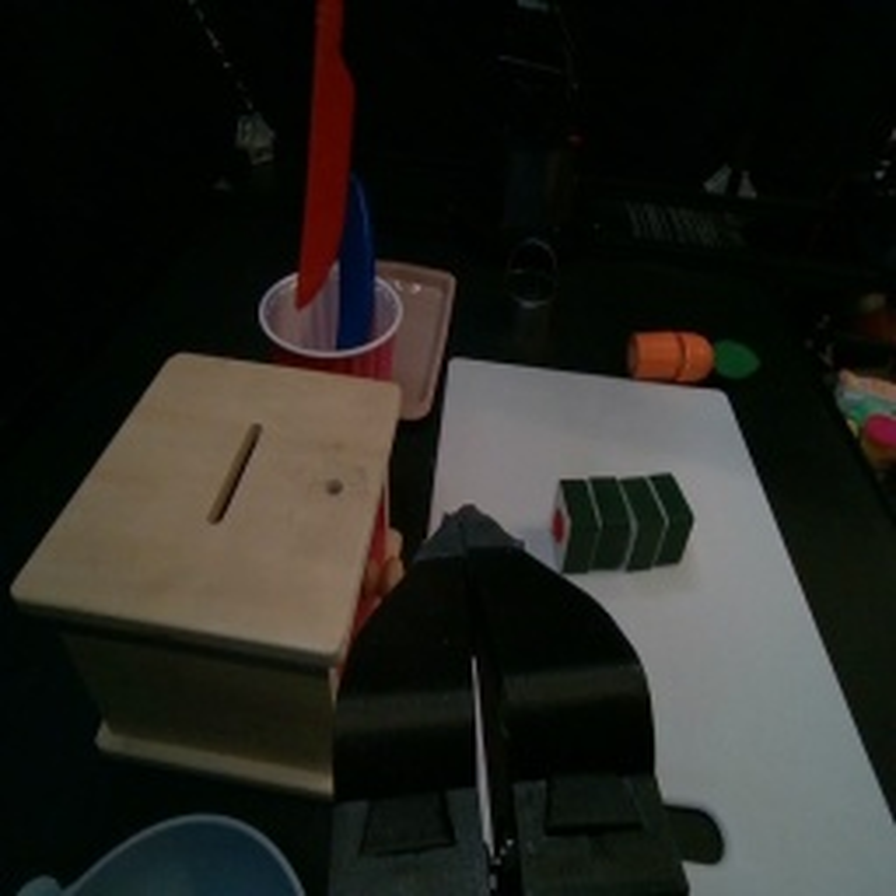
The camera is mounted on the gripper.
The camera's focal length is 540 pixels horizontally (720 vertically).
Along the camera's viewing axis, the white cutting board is 0.37 m out.
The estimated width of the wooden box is 0.15 m.
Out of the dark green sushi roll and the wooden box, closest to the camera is the wooden box.
